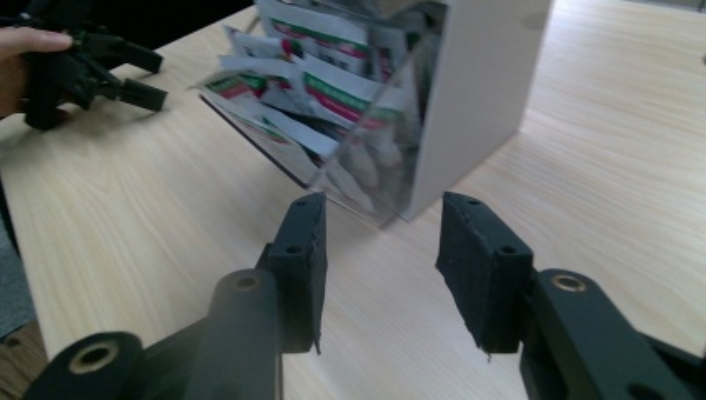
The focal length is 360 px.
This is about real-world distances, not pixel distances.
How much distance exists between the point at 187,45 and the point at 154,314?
397mm

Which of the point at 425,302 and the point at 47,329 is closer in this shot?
the point at 425,302

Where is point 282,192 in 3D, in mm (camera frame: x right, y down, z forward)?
(-53, -5, 276)

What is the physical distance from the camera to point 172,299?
0.227 meters

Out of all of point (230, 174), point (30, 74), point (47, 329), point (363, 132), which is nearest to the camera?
point (363, 132)

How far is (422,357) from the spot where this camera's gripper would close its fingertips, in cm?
10.6

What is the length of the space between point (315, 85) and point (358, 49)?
3.1 centimetres

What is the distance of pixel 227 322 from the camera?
0.190 ft

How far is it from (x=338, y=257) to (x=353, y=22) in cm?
13.5

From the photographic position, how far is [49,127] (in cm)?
38.8

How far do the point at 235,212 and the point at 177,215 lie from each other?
47 mm

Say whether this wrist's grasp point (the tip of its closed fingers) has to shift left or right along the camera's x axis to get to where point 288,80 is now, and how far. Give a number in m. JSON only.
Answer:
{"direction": "left", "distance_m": 0.044}

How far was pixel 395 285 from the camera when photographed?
0.212 m

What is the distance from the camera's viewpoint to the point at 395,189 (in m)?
0.226

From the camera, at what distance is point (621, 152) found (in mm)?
254

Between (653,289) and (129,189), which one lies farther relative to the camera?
(129,189)

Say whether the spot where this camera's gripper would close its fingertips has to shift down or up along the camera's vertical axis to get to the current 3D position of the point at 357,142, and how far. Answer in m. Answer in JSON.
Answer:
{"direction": "up", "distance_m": 0.035}

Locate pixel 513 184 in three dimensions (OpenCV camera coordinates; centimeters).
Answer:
(11.2, -1.1, 25.0)

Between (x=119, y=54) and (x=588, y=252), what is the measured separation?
50.5 cm

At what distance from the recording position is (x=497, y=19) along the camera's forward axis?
0.184 meters

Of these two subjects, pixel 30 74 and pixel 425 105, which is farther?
pixel 30 74

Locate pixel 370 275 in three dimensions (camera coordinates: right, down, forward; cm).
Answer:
(1.1, 4.6, 21.8)

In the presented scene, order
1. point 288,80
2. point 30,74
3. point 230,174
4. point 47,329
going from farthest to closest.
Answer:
point 30,74
point 230,174
point 47,329
point 288,80

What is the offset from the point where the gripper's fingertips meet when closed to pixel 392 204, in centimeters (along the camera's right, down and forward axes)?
(1.7, -0.4, 12.2)

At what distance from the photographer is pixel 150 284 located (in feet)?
0.778

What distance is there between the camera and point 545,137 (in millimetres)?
276

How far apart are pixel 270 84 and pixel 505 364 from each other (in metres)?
0.193
